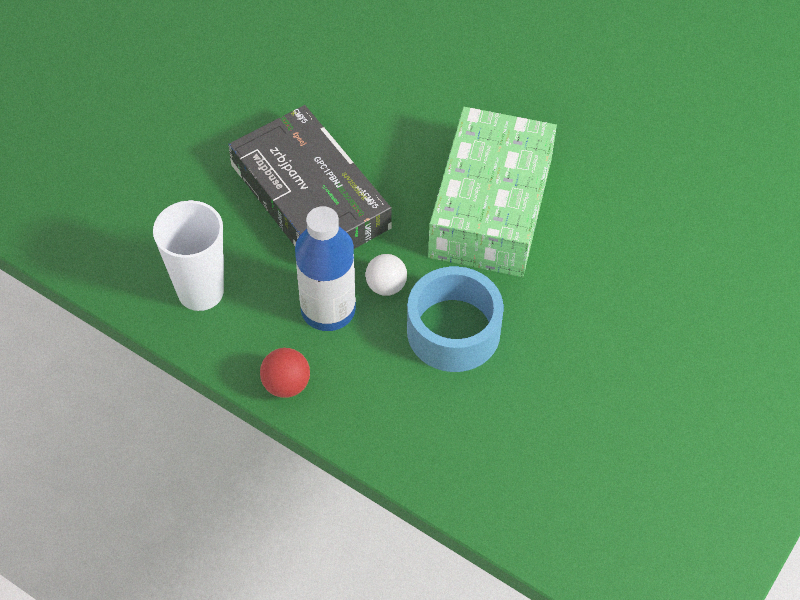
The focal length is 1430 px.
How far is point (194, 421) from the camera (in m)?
2.369
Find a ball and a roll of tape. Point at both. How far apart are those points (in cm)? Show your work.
Ball: pixel (284, 372), depth ≈ 138.4 cm
Roll of tape: pixel (460, 290), depth ≈ 146.8 cm
Offset across the image ≈ 19.1 cm
Depth offset = 146.8 − 138.4 = 8.4 cm
Distance = √(offset across the image² + depth offset²) = √(19.1² + 8.4²) = 20.9 cm
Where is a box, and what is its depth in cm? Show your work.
Location: (491, 191)
Edge pixels: (472, 266), (508, 115)
Size in the image = √((508 − 472)² + (266 − 115)²) = 155 px
Actual size ≈ 17.1 cm
Distance from the camera = focal length × actual size / size in the image = 1430 × 17.1 / 155 = 157.8 cm
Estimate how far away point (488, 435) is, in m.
1.401
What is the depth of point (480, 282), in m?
1.439
